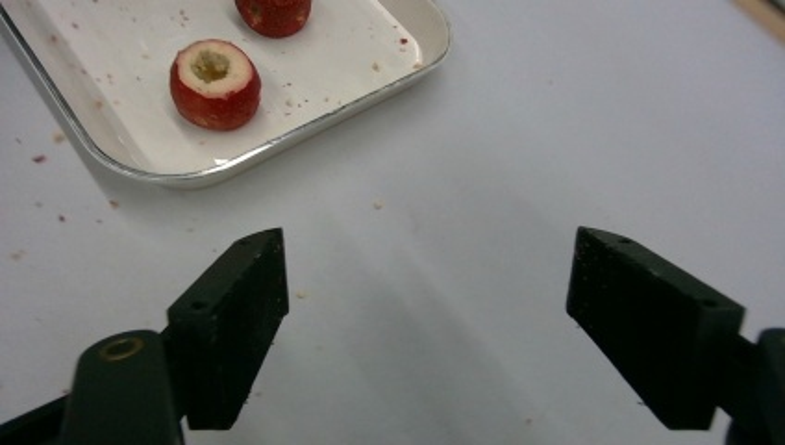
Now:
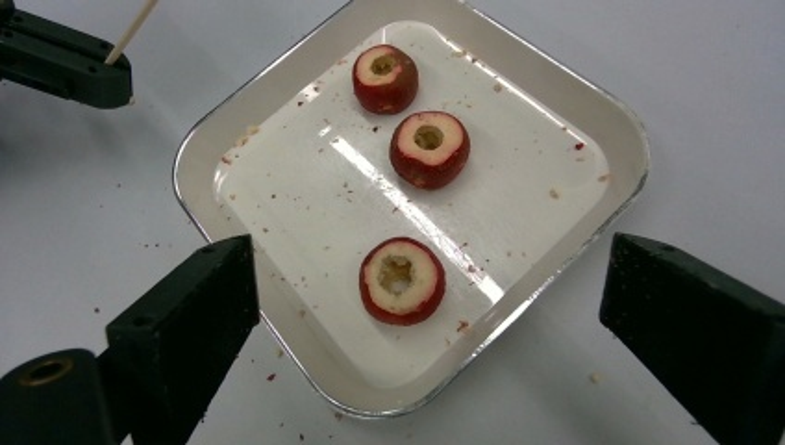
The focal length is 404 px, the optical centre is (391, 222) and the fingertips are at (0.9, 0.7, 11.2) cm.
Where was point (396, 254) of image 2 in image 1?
[215, 50]
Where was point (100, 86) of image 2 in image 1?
out of view
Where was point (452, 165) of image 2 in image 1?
[290, 6]
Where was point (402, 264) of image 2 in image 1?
[221, 69]
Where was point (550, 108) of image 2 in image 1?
[387, 10]
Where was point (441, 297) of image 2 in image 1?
[252, 100]
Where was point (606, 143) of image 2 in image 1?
[423, 42]
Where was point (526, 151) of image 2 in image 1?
[360, 33]
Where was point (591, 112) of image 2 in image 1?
[416, 13]
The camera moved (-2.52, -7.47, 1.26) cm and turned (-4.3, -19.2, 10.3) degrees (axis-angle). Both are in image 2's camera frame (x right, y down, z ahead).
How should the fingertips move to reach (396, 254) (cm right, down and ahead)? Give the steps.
Match in image 1: (215, 50)
Lens distortion: small
With the camera's turn undone = (215, 50) rotated by (4.3, 19.2, -10.3) degrees = (329, 52)
Shift in y = 52 − 254 = -202 px
Pixels from centre = 52 − 222 = -170 px
Depth = (focal length × move down − pixels from centre × move ahead) / shift = (404 × (-7.47) − (-170) × 1.26) / (-202) = (-3017.88 − (-214.2)) / (-202) = -2803.68 / (-202) = 13.9 cm
Right of the camera = (x − centre x) × depth / focal length = (396 − 391) × 13.9 / 404 = 0.2 cm
Down from the camera = (y − centre y) × depth / focal length = (254 − 222) × 13.9 / 404 = 1.1 cm
From the fingertips = (right, down, depth) − fingertips = (0.2, 1.1, 13.9) − (0.9, 0.7, 11.2) = (-0.7, 0.4, 2.7) cm
Would the fingertips close on that exact spot? no
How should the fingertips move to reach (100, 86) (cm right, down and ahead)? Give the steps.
Match in image 1: out of view, so can't triangulate
Depth ≈ 16.2 cm
Right of the camera = (x − centre x) × depth / focal length = (100 − 391) × 16.2 / 404 = -11.7 cm
Down from the camera = (y − centre y) × depth / focal length = (86 − 222) × 16.2 / 404 = -5.5 cm
From the fingertips = (right, down, depth) − fingertips = (-11.7, -5.5, 16.2) − (0.9, 0.7, 11.2) = (-12.6, -6.2, 5.0) cm
Would the fingertips close on that exact spot? no
